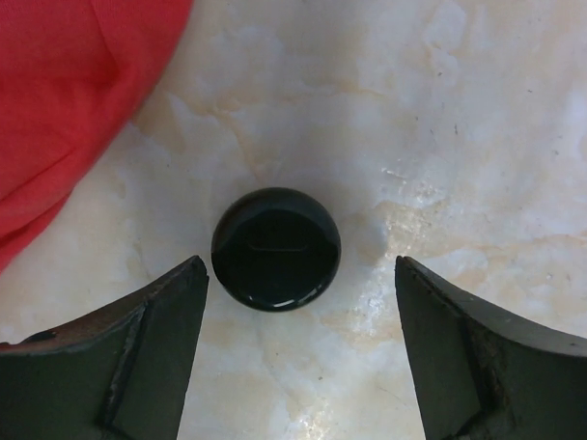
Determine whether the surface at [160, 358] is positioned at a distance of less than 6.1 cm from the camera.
no

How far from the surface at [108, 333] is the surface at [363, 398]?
14.2 cm

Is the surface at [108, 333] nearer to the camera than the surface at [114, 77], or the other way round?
the surface at [108, 333]

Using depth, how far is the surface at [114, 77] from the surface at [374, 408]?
18.1 cm

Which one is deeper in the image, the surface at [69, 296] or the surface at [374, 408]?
the surface at [374, 408]

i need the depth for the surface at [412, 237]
16.0 cm

